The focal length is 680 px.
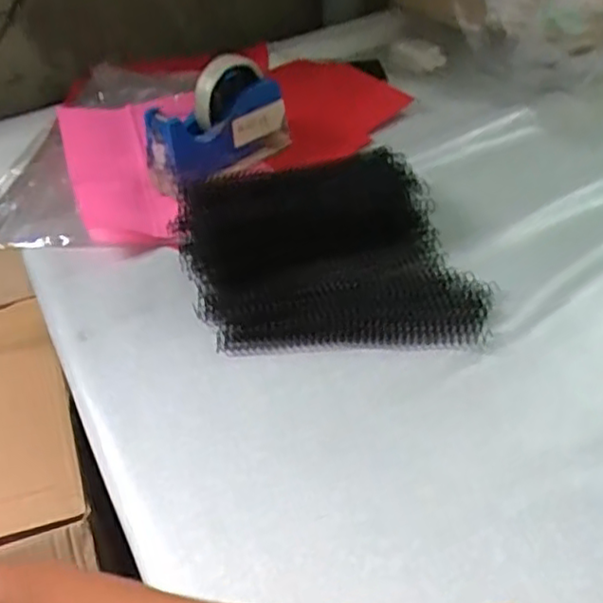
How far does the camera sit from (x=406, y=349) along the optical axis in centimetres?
55.5

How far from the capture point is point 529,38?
0.852m

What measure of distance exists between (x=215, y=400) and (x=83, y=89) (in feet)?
2.344

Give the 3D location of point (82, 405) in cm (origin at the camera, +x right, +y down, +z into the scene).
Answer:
(-17.6, 8.4, 53.1)

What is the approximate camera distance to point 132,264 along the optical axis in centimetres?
67.0

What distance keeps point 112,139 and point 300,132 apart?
0.331 metres

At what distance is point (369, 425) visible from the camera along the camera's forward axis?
0.490 m

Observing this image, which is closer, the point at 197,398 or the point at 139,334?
the point at 197,398

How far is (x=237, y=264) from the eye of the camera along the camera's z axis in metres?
0.616

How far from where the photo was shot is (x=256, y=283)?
24.46 inches

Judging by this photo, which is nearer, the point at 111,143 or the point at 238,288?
the point at 238,288

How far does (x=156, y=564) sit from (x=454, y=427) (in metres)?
0.225

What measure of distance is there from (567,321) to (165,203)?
45.7cm

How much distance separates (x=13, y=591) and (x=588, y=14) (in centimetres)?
83.4

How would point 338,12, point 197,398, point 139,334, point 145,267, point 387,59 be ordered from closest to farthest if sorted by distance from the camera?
point 197,398 < point 139,334 < point 145,267 < point 387,59 < point 338,12

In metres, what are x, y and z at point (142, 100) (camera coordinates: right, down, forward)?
(-0.225, -0.282, 0.963)

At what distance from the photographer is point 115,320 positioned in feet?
1.952

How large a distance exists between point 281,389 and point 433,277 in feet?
0.572

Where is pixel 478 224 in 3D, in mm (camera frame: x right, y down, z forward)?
(171, -74, 679)

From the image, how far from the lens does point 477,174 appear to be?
739 mm

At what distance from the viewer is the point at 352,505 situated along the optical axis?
1.441ft

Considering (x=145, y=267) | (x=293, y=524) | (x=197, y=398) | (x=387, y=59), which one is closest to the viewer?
(x=293, y=524)

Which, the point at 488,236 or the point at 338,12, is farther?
the point at 338,12
